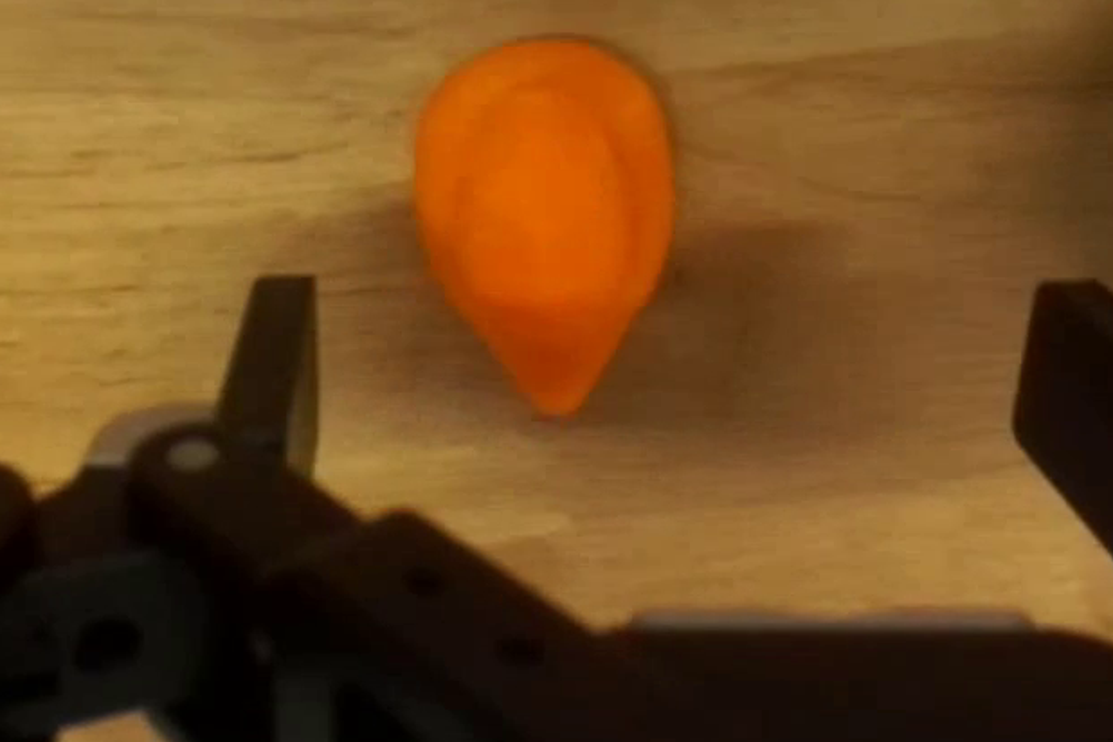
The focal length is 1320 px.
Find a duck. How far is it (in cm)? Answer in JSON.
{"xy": [548, 213], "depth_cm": 17.8}
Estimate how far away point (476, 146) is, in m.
0.183
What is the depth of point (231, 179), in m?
0.208
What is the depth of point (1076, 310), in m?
0.148
